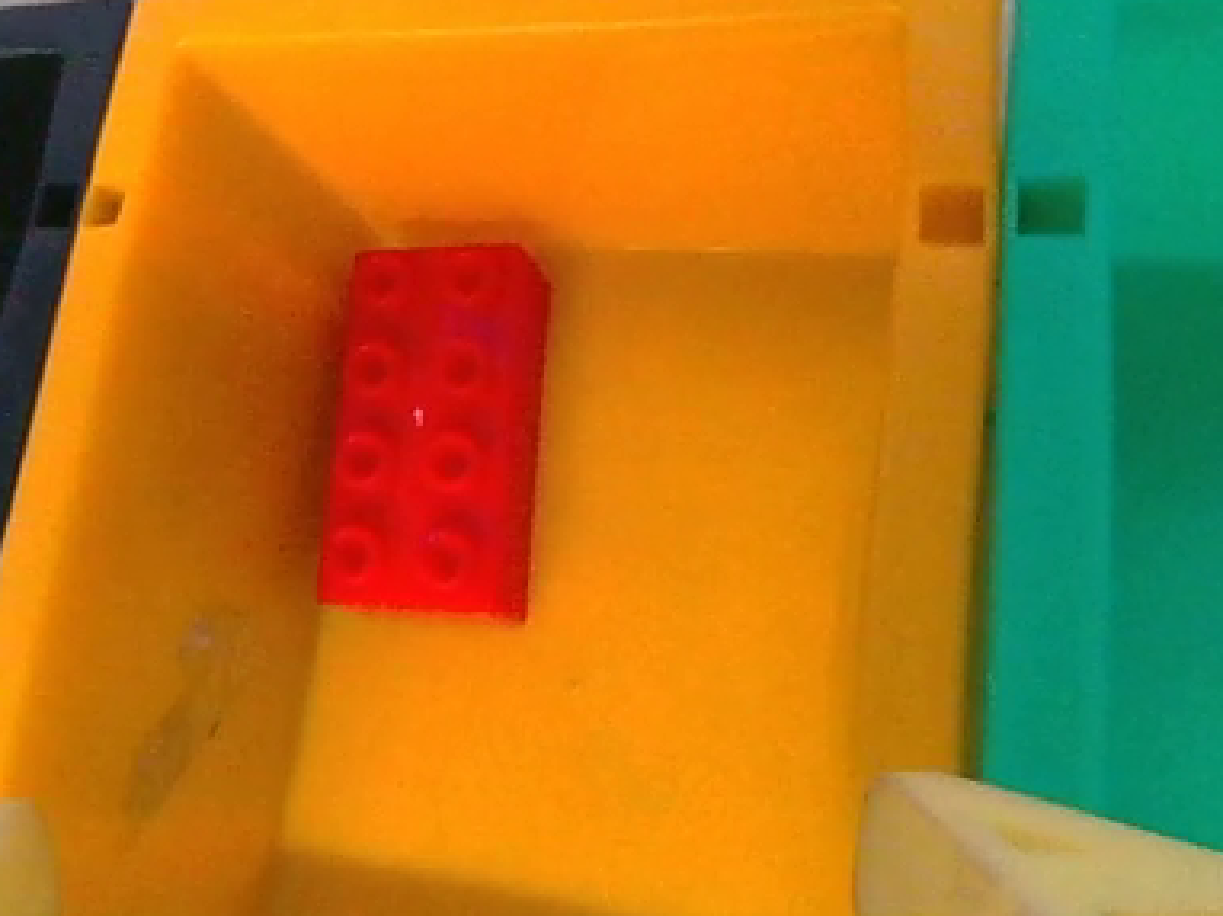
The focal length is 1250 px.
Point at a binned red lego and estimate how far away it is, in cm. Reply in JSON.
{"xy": [433, 427], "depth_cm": 21.1}
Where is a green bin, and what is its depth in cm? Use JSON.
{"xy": [1221, 389], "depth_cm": 18.7}
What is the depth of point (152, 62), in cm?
18.4
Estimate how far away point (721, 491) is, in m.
0.21
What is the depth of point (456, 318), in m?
0.22
